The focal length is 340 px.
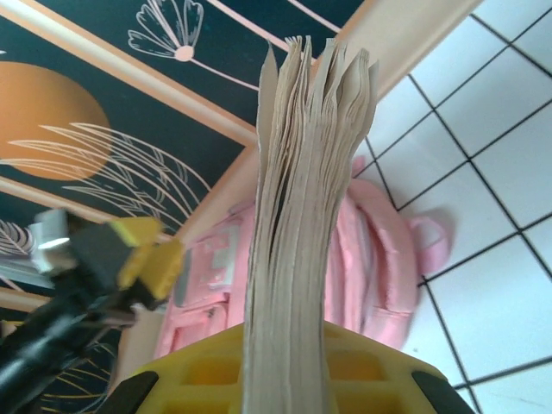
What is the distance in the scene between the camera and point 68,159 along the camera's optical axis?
610mm

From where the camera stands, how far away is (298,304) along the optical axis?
2.41 inches

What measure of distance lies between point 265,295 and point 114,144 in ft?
2.03

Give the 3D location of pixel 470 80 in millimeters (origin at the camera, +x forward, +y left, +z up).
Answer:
(405, -234, 156)

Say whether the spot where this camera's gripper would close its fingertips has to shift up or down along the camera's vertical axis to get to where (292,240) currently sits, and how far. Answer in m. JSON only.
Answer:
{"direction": "up", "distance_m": 0.029}

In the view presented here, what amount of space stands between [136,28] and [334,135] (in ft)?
1.62

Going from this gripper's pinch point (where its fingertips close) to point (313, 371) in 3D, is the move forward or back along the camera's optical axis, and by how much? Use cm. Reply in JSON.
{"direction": "back", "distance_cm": 3.6}

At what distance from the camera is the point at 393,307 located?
1.069 feet

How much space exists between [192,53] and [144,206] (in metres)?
0.35

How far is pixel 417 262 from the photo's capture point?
1.207ft

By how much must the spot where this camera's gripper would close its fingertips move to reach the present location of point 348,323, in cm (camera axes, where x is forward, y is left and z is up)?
(24.3, -6.9, -7.8)

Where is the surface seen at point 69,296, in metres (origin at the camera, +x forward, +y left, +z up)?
(0.273, 0.167, -0.069)

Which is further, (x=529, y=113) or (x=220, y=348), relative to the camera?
(x=529, y=113)

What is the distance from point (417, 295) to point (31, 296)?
86.9 cm

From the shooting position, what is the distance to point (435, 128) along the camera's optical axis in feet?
1.38

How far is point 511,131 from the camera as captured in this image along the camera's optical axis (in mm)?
341

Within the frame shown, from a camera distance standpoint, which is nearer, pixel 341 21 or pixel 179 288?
pixel 341 21

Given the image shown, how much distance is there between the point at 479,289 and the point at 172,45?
1.591 ft

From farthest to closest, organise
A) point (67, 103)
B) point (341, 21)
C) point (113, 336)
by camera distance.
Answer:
point (113, 336) > point (67, 103) > point (341, 21)

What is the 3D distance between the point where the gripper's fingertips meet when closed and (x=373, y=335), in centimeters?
27.2

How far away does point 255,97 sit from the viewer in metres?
0.55

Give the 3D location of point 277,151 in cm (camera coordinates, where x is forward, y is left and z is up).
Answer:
(7.1, 0.0, 1.2)

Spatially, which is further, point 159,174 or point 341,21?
point 159,174

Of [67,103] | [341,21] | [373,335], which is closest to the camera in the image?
[373,335]

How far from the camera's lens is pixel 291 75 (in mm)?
75

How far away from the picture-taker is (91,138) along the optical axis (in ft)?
1.91

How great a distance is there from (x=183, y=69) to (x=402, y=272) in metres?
0.42
